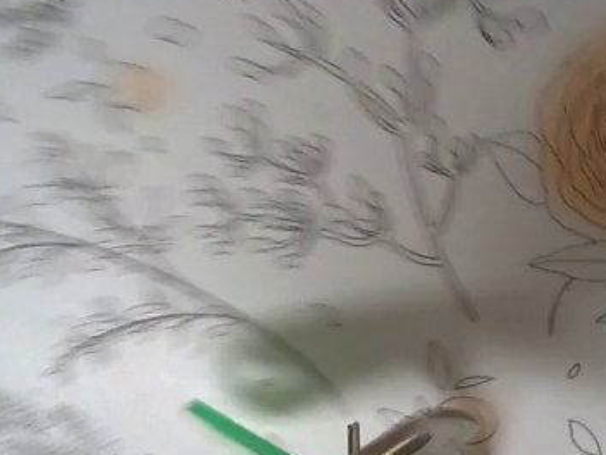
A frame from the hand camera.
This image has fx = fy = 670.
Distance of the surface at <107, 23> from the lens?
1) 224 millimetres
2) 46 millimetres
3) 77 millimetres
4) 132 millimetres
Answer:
4
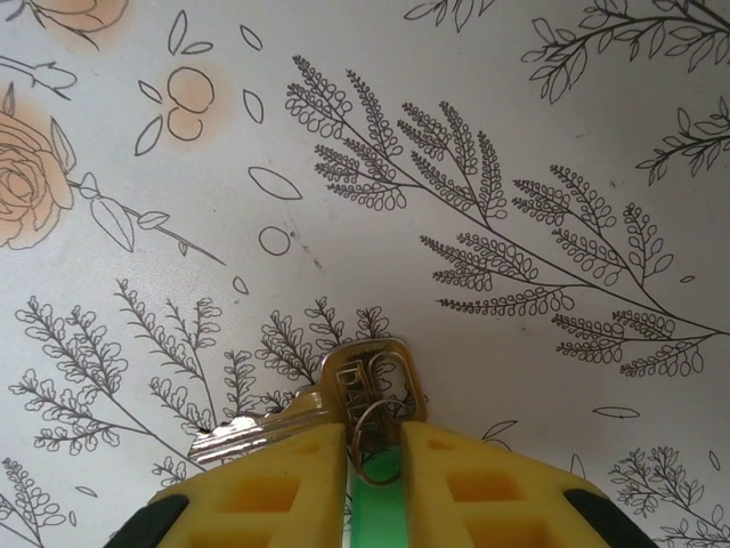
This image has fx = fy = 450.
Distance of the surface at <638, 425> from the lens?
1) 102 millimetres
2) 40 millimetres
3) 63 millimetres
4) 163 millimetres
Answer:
1
